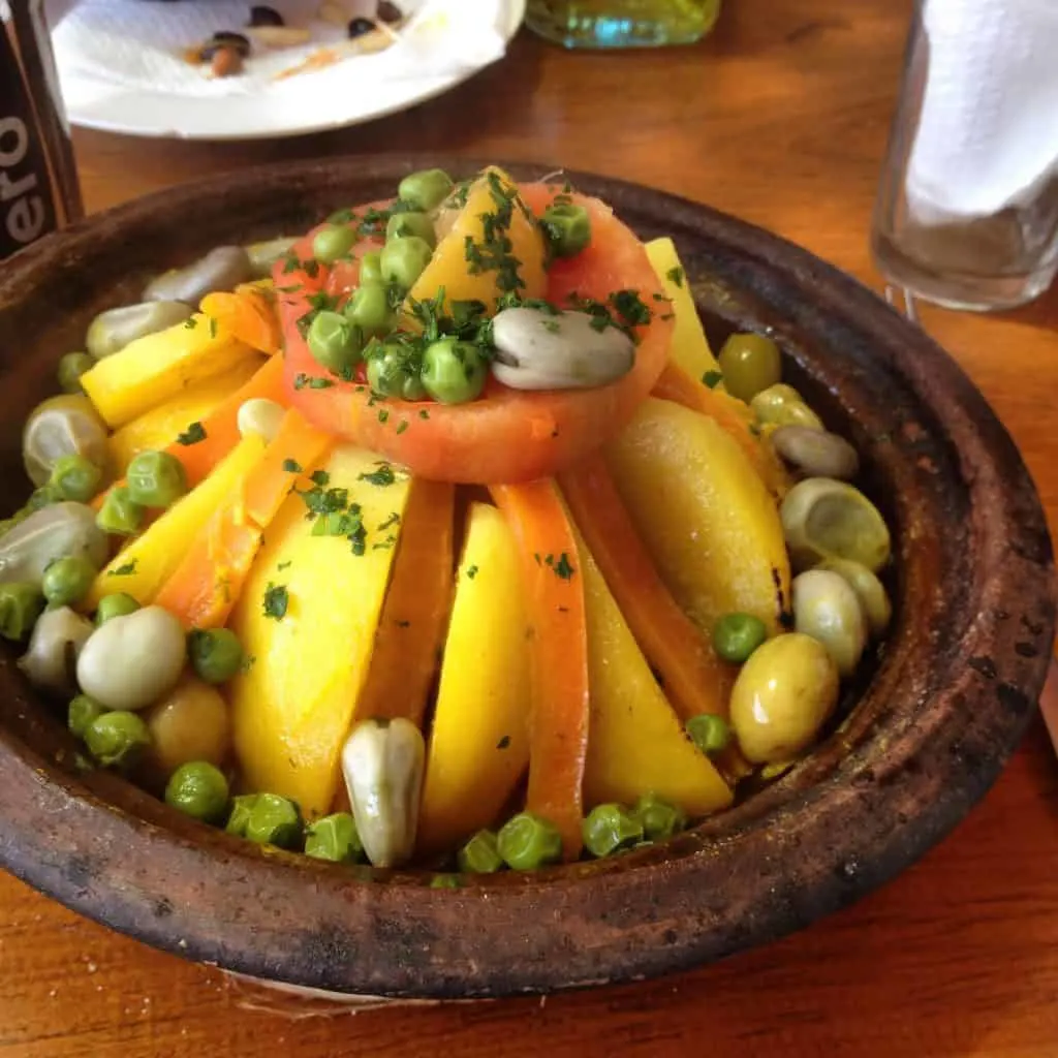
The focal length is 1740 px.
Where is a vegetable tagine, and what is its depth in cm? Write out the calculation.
Pixel: (438, 536)
Edge pixels: (12, 518), (882, 562)
Span in pixels = sqrt((882 - 12)^2 + (562 - 518)^2) = 871 px
Actual span: about 16.0 cm
Distance from the camera = focal length * actual span / span in pixels = 1740 * 16.0 / 871 = 32.0 cm
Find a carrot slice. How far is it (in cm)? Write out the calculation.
Pixel: (552, 653)
Edge pixels: (541, 478), (567, 860)
Span in pixels = sqrt((567 - 541)^2 + (860 - 478)^2) = 383 px
Actual span: about 6.9 cm
Distance from the camera = focal length * actual span / span in pixels = 1740 * 6.9 / 383 = 31.3 cm
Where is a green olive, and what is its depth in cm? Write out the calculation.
Pixel: (783, 697)
Edge pixels: (752, 761), (810, 635)
Span in pixels = sqrt((810 - 752)^2 + (761 - 635)^2) = 139 px
Actual span: about 2.5 cm
Distance from the camera = focal length * actual span / span in pixels = 1740 * 2.5 / 139 = 31.3 cm
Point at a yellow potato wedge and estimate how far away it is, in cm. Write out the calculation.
Pixel: (311, 635)
Edge pixels: (273, 791), (355, 448)
Span in pixels = sqrt((355 - 273)^2 + (791 - 448)^2) = 353 px
Actual span: about 6.3 cm
Distance from the camera = focal length * actual span / span in pixels = 1740 * 6.3 / 353 = 31.1 cm
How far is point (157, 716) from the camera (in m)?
0.310
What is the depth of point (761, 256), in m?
0.390
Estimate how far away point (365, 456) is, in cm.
32.2
